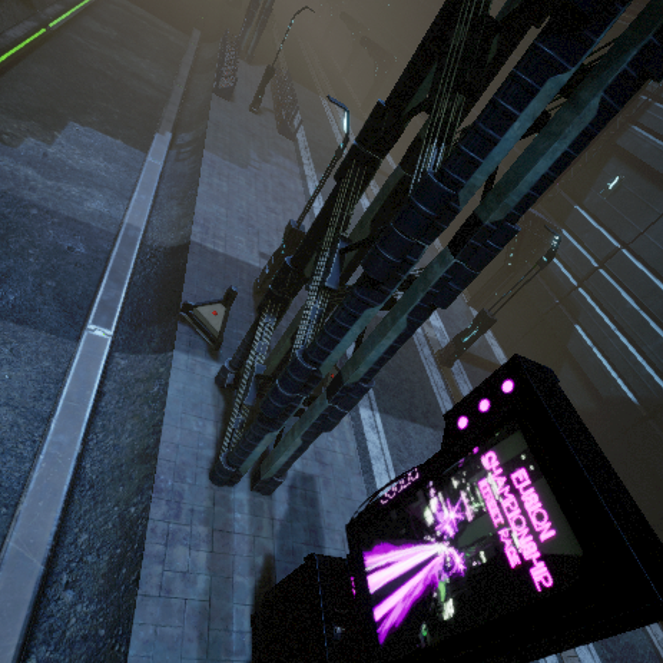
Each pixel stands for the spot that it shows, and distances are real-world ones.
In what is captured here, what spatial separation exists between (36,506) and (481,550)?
6870mm

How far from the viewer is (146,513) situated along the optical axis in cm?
762

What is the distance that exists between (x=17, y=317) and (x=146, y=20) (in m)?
32.2

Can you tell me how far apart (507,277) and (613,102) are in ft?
60.4

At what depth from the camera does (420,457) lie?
1287 centimetres

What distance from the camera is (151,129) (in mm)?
21272

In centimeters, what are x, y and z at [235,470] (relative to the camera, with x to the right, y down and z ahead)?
(-184, 267, 835)

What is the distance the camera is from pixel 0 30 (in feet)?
64.8

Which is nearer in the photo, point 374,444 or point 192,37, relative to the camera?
point 374,444

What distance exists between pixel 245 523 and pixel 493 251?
6407 millimetres

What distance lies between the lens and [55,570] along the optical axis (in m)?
6.96

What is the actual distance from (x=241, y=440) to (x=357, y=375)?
256 centimetres

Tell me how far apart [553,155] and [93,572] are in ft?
28.9

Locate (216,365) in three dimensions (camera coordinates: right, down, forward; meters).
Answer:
(-2.87, 0.90, 11.07)

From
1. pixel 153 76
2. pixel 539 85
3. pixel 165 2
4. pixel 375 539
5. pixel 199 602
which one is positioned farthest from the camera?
pixel 165 2

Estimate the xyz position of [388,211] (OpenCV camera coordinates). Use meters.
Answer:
(0.94, -2.02, 8.29)

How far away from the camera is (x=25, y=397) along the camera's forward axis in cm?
888

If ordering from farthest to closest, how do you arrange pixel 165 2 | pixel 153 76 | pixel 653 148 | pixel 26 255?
pixel 165 2
pixel 153 76
pixel 653 148
pixel 26 255

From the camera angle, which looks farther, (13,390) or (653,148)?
(653,148)

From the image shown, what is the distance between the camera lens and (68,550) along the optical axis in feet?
23.8

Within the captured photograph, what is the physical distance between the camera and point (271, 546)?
27.5 ft

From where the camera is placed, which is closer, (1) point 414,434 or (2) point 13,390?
(2) point 13,390

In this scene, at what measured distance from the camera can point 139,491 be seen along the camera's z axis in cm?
806
